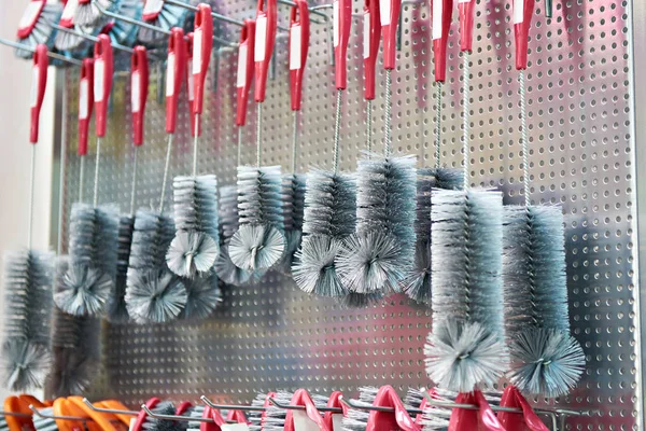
<question>Does the camera see the cylindrical brush head at (x=467, y=291) from a shorter distance than the brush hanging hook at (x=230, y=405)?</question>
<answer>yes</answer>
<question>For this photo, is the red handle clip at (x=201, y=52) or the twisted wire stem at (x=465, y=114) closer to the camera? Answer in a sentence.</question>
<answer>Checking the red handle clip at (x=201, y=52) against the twisted wire stem at (x=465, y=114), the one with less depth is the twisted wire stem.</answer>
<question>What's the camera's distance to the hanging brush at (x=93, y=220)? Answer in a sentence.</question>
<answer>From the lens, the hanging brush at (x=93, y=220) is about 1.7 m away.</answer>
<question>Along the viewing direction, how far away is the point at (x=594, y=349)? Answer in a sentence.</question>
<answer>Looking through the camera, the point at (x=594, y=349) is about 1.4 m away.</answer>
<question>ok so the point at (x=607, y=134) and the point at (x=148, y=264), which one is further away from the camera in this shot
Answer in a sentence.</question>
<answer>Ranking the point at (x=607, y=134) and the point at (x=148, y=264) by depth, the farther comes out as the point at (x=148, y=264).</answer>
<question>How far does the camera sit from the point at (x=520, y=137)? Answer in a sentence.</question>
<answer>The distance from the camera to the point at (x=520, y=137) comes out to 1.5 m.</answer>
<question>What's the spatial distance between the twisted wire stem at (x=465, y=114) and the red handle clip at (x=201, y=52)? Answer in a sentence.</question>
<answer>The red handle clip at (x=201, y=52) lies at a distance from the twisted wire stem at (x=465, y=114) of about 0.4 m.</answer>
